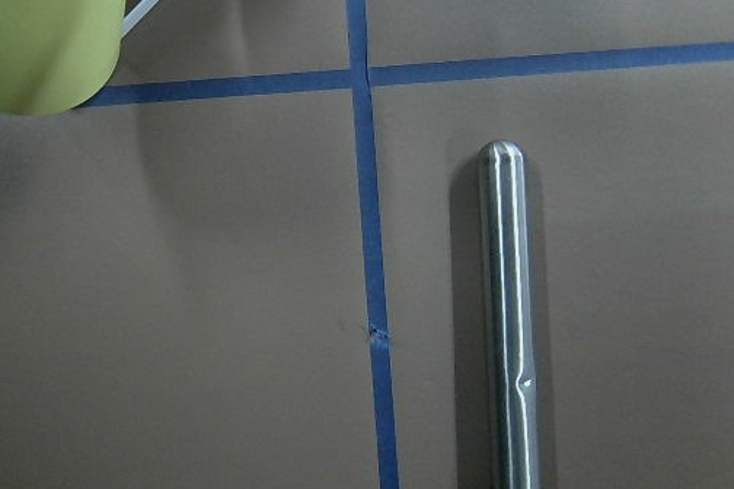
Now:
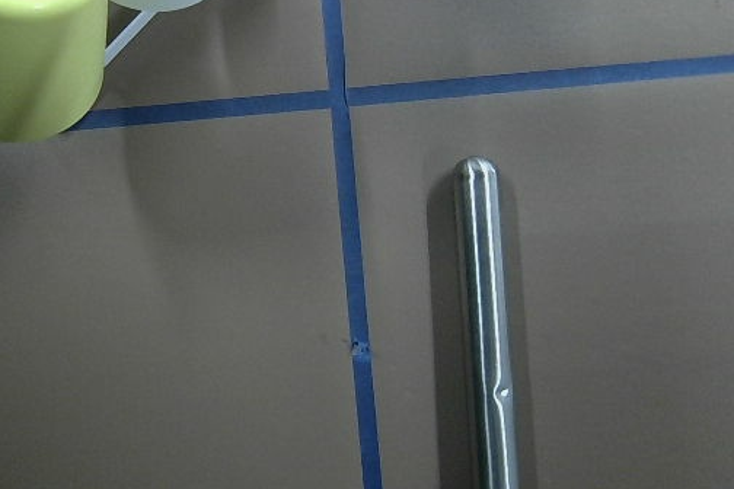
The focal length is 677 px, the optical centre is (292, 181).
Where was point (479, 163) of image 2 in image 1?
[506, 147]
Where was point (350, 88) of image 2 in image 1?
[372, 67]
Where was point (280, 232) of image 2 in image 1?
[297, 215]
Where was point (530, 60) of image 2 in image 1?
[559, 41]
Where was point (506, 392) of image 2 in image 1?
[528, 382]
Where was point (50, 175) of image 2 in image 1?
[60, 153]
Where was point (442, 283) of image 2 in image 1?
[463, 270]
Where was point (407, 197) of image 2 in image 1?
[429, 181]
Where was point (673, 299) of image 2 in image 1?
[701, 290]
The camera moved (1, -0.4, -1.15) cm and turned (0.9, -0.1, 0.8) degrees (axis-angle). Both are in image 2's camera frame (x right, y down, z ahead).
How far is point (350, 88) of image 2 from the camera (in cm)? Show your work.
Match in image 1: (372, 67)
Lens distortion: small
Without the rotation = (372, 67) rotated by (-0.9, 0.1, -0.8) degrees = (371, 77)
Disparity in x = 371 - 350 = 21 px
Pixels from centre = 371 - 292 = 79 px
Depth = (focal length * move right - pixels from centre * move ahead) / disparity = (677 * 1 - 79 * (-1.15)) / 21 = (677 - (-90.85)) / 21 = 767.85 / 21 = 36.6 cm
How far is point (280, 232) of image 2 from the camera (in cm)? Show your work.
Match in image 1: (297, 215)
Lens distortion: small
Without the rotation = (297, 215) rotated by (-0.9, 0.1, -0.8) degrees = (299, 226)
Disparity in x = 299 - 280 = 19 px
Pixels from centre = 299 - 292 = 7 px
Depth = (focal length * move right - pixels from centre * move ahead) / disparity = (677 * 1 - 7 * (-1.15)) / 19 = (677 - (-8.05)) / 19 = 685.05 / 19 = 36.1 cm
